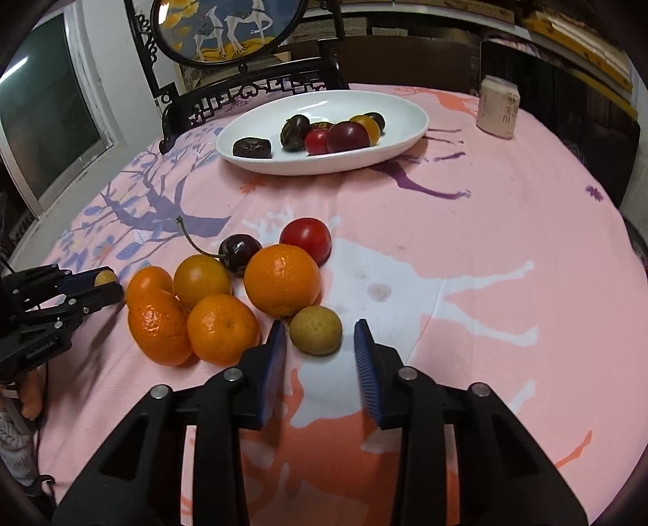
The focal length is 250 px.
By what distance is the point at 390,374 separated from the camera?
3.14 inches

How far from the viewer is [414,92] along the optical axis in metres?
0.41

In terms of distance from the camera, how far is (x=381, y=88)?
0.45 m

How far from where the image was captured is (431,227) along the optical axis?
169mm

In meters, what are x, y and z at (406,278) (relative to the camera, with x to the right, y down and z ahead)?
(0.053, 0.008, 0.146)

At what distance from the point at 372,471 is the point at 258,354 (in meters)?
0.08

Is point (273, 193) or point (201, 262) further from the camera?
point (273, 193)

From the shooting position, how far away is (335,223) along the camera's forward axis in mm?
183

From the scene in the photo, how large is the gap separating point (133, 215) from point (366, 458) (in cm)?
34.9

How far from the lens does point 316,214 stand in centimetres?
19.2

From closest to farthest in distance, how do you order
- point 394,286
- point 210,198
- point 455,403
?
point 455,403, point 394,286, point 210,198

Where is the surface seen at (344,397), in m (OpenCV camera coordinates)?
(0.012, 0.064, 0.108)

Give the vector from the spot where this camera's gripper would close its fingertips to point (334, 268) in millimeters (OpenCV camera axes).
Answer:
(8, -34, 28)

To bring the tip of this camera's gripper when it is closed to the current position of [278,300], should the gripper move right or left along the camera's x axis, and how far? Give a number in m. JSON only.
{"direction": "left", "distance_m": 0.022}

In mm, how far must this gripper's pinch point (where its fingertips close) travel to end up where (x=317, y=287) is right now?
24

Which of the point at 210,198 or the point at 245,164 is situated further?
the point at 210,198

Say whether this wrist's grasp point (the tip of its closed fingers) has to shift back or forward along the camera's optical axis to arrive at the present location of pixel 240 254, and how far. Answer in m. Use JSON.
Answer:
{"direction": "forward", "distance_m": 0.019}

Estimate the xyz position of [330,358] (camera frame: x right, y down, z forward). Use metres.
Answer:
(0.005, 0.048, 0.122)

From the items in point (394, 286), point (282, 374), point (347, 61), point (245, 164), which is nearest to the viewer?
point (282, 374)

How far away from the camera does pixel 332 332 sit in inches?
4.50

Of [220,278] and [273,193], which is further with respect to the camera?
[273,193]

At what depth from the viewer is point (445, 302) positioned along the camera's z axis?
13.1 cm

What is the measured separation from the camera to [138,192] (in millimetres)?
298

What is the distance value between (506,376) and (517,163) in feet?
0.85

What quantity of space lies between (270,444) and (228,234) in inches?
6.13

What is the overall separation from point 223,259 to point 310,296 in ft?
0.21

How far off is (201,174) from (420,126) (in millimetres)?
264
